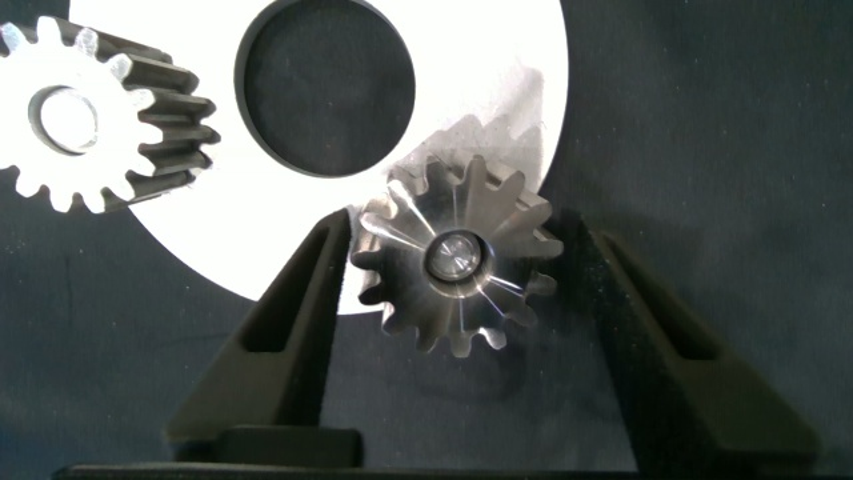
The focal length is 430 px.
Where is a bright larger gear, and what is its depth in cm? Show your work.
Position in the image: (455, 244)
Edges: (441, 336), (475, 158)
Span in pixels = √((475 − 441)² + (336 − 158)²) = 181 px
Physical span ≈ 4.5 cm
Distance from the camera = focal length × physical span ÷ span in pixels = 430 × 4.5 ÷ 181 = 10.7 cm
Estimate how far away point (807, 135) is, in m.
0.141
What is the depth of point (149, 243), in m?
0.139
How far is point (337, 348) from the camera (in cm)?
15.2
